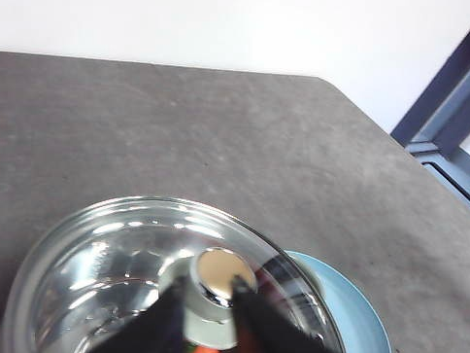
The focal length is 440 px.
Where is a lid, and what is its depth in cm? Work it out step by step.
Pixel: (97, 270)
Edges: (12, 289), (306, 272)
Span in the image = √((306 - 12)² + (289 - 272)²) = 294 px
Real span ≈ 22.7 cm
Distance from the camera = focal length · real span / span in the image = 440 · 22.7 / 294 = 34.0 cm
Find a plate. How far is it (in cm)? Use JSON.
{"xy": [360, 327], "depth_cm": 54.6}
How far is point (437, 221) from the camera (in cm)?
81.9
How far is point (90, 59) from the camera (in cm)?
76.9
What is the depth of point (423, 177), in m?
0.927
